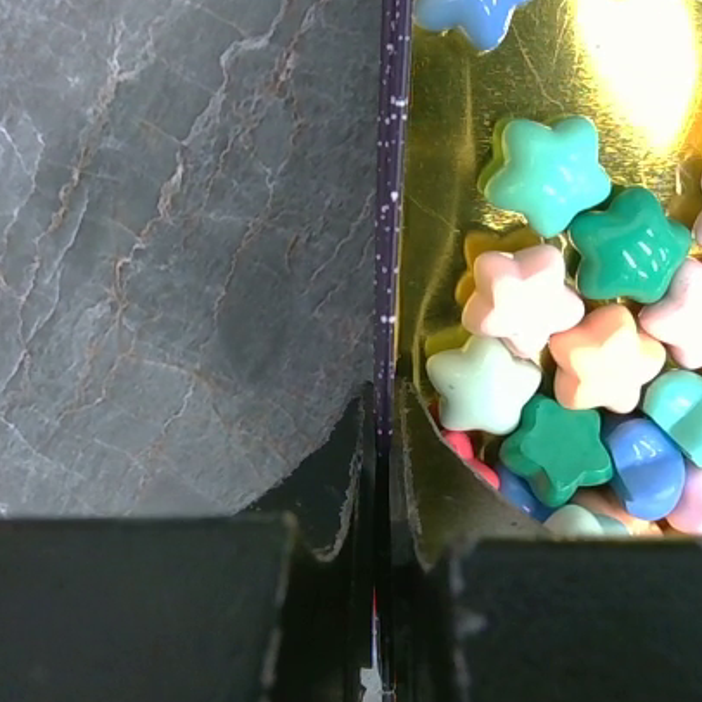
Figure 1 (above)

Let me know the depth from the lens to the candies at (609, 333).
136 millimeters
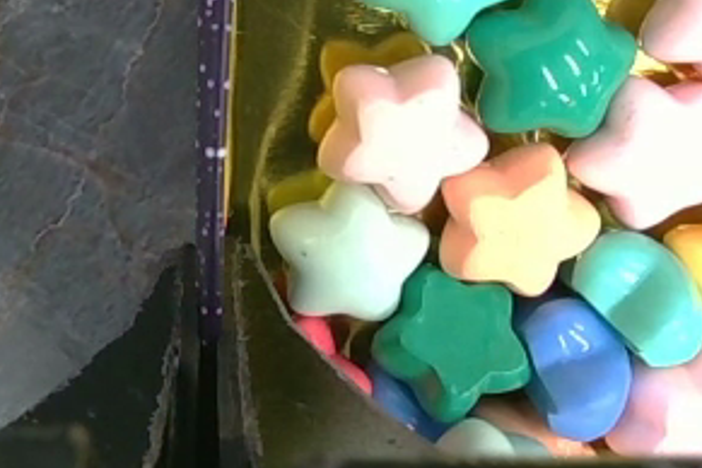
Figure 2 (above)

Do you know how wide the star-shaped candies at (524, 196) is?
23 millimeters
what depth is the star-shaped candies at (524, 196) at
137 millimeters
